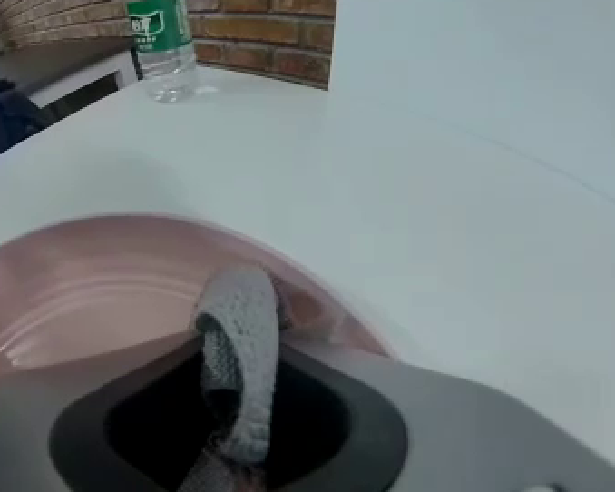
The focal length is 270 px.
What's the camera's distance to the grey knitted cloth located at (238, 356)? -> Around 8.2 cm.
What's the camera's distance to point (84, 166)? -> Around 18.1 cm.
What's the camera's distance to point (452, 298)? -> Around 15.3 cm.
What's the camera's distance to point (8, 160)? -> Around 17.3 cm.
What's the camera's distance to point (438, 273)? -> Around 16.2 cm.
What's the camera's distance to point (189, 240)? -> Around 12.2 cm.
